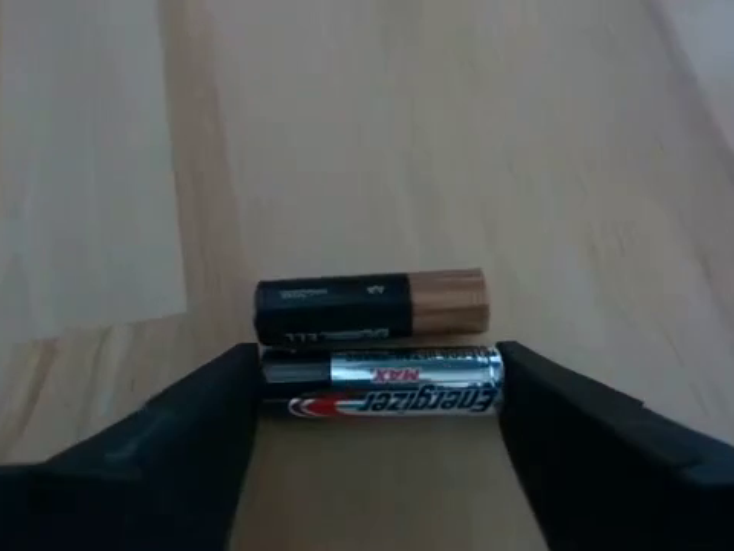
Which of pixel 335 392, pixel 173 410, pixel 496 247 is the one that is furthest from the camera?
pixel 496 247

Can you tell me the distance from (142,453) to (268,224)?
0.065 m

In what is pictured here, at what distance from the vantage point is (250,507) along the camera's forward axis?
9.7cm

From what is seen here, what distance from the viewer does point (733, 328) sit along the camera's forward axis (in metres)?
0.111

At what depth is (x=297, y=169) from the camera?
0.118 metres

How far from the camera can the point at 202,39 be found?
4.99 inches

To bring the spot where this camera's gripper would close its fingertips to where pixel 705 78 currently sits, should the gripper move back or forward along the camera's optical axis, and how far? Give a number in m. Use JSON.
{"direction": "forward", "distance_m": 0.019}

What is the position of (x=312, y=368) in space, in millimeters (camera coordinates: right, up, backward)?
(-10, -18, -94)

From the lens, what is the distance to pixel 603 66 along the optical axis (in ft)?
0.422

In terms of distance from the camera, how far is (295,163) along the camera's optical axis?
0.387ft

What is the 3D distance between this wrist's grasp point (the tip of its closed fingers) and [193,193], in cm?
5.7

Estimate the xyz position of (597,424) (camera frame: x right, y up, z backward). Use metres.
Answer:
(0.032, -0.021, -0.072)

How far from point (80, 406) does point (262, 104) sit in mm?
81

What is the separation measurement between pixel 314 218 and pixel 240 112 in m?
0.034

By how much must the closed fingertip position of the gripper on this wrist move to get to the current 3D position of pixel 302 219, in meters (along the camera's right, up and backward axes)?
(-0.016, 0.032, -0.005)

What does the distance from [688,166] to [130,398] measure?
5.37 inches

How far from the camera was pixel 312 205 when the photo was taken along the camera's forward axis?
11.5cm

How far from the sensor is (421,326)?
99 millimetres

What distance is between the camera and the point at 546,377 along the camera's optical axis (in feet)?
0.289

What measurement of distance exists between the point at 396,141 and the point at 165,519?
0.306 feet

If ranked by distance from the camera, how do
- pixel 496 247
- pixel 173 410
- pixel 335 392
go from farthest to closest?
pixel 496 247, pixel 335 392, pixel 173 410

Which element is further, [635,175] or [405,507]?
[635,175]

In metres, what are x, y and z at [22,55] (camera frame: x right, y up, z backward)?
(-0.091, 0.058, -0.124)

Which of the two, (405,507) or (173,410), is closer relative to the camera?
(173,410)

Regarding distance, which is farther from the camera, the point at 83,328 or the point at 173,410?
the point at 83,328

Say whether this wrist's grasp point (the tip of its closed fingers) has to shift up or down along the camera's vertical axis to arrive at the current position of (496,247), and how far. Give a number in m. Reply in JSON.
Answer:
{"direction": "up", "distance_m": 0.026}

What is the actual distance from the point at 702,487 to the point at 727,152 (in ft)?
0.319
